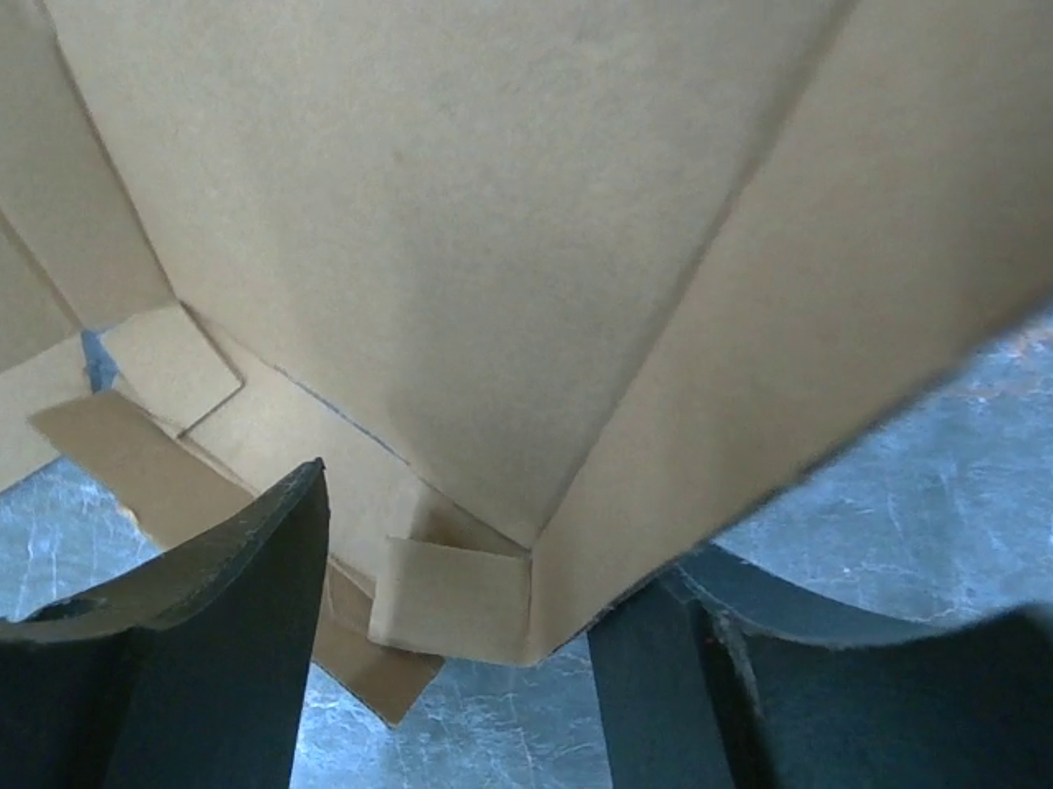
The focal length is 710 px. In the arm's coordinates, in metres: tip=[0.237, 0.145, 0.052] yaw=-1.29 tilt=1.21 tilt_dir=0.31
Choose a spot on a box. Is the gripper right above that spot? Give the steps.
Box: pixel (543, 255)
Going straight down, the gripper lands at: (458, 498)
Gap right in the image ≈ 0.019 m
Gap up in the image ≈ 0.016 m
Image right, in the arm's axes = (cos(yaw), sin(yaw)) = (cos(-1.29), sin(-1.29)) = (0.277, -0.961)
Image up, in the arm's axes = (-sin(yaw), cos(yaw)) = (0.961, 0.277)
Move = gap right · image right + gap up · image up = 0.019 · (0.277, -0.961) + 0.016 · (0.961, 0.277) = (0.021, -0.014) m
Target = tip + move = (0.237, 0.145) + (0.021, -0.014) = (0.258, 0.131) m
Length of the move = √(0.021² + (-0.014)²) = 0.025 m
Lined up (within 0.02 m)? 0.025 ≥ 0.02, so no
